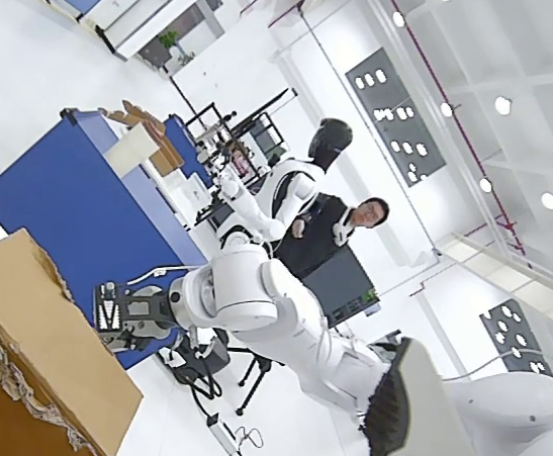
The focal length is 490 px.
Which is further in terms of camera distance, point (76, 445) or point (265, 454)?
point (265, 454)

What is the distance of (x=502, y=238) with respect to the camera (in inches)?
282.52

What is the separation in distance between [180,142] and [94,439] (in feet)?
10.083

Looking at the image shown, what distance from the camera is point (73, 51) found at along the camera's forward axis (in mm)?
5151

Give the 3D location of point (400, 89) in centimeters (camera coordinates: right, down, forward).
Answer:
(156.4, -176.8, 724.7)

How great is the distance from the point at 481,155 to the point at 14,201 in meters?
6.868

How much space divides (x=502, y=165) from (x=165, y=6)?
179.48 inches

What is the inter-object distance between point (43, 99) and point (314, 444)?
4.089 metres

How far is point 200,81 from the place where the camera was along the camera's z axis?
690.4 cm

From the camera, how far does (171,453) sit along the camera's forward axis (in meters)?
2.405

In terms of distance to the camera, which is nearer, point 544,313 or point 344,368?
point 344,368

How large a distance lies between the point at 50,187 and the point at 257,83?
6.170 meters

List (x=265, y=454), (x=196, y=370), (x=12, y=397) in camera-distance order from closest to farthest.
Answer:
1. (x=12, y=397)
2. (x=196, y=370)
3. (x=265, y=454)

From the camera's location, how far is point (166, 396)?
275.0 centimetres

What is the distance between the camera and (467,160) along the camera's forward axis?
7229 mm

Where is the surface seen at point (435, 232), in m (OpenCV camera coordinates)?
(2.099, 0.090, 7.294)

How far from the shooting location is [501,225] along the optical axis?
23.574 feet

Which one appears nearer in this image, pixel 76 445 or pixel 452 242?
pixel 76 445

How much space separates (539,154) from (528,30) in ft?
4.886

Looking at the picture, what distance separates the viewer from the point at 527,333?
269.19 inches

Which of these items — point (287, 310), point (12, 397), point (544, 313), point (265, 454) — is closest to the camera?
point (12, 397)

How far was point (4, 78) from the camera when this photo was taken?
133.10 inches

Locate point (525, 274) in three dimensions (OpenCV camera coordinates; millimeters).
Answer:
(3069, 616, 6856)
